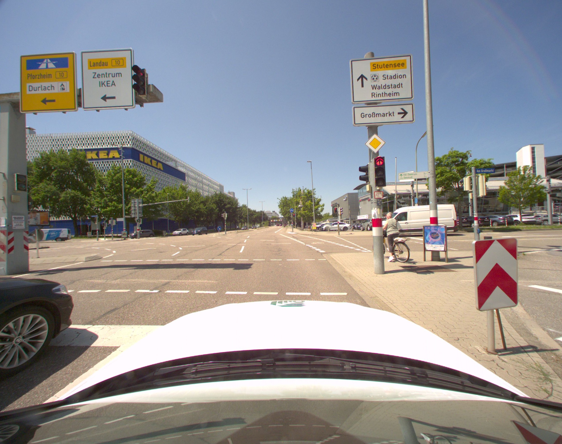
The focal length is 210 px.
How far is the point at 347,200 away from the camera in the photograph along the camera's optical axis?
75616 millimetres

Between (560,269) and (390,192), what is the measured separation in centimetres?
3945

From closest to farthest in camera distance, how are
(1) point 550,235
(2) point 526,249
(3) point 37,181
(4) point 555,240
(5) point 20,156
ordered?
(5) point 20,156 < (2) point 526,249 < (4) point 555,240 < (1) point 550,235 < (3) point 37,181

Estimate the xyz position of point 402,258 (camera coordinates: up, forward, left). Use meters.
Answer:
(-1.28, 7.21, -4.03)

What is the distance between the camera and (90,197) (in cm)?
4455

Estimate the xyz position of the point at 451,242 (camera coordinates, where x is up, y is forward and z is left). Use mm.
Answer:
(-1288, 12574, -9937)

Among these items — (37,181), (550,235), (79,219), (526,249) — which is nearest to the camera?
(526,249)

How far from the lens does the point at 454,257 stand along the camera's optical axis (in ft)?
26.2

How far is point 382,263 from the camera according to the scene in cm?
719

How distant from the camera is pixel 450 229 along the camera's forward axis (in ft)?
55.5

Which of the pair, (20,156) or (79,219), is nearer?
(20,156)

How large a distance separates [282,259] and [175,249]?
8.32 m

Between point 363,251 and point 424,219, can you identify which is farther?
point 424,219

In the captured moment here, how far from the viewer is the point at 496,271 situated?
19.0 ft

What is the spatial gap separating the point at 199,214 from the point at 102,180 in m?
23.6

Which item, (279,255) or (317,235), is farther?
(317,235)

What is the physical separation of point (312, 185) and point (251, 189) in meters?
24.8

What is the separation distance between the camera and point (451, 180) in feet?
61.8

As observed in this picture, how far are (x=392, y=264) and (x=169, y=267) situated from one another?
7.65 metres

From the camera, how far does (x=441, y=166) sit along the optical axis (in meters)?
22.3

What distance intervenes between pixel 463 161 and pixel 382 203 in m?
28.4

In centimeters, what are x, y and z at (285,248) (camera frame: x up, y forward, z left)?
(-156, 1212, -1)

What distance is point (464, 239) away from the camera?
45.4ft
